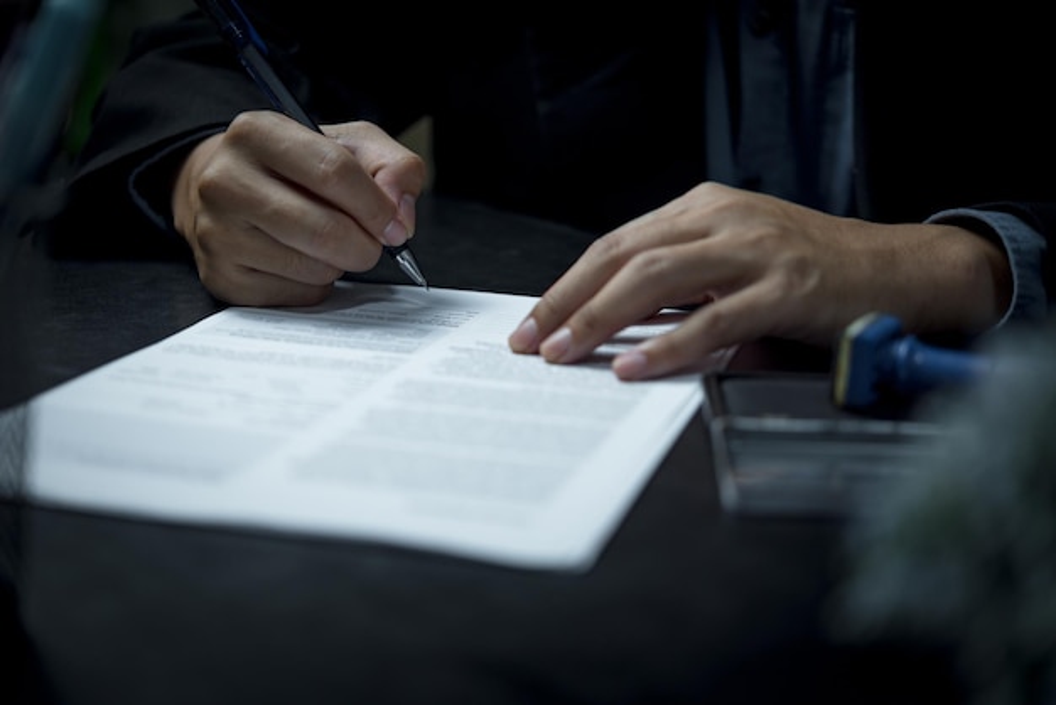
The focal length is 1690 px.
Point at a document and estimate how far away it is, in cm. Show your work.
Location: (366, 429)
Edges: (32, 424), (675, 434)
Span in the image = √((675 − 32)² + (434 − 424)²) = 643 px
Real span ≈ 23.8 cm
Distance from the camera = focal length × real span ÷ span in the image = 1690 × 23.8 ÷ 643 = 62.6 cm
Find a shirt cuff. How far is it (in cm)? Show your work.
Location: (1018, 257)
Edges: (974, 208), (1046, 314)
Span in the image = √((1046 − 974)² + (314 − 208)²) = 128 px
Real span ≈ 5.9 cm
Distance from the camera = focal length × real span ÷ span in the image = 1690 × 5.9 ÷ 128 = 77.9 cm
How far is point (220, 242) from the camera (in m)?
0.80
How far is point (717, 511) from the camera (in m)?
0.58
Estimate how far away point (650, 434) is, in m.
0.63
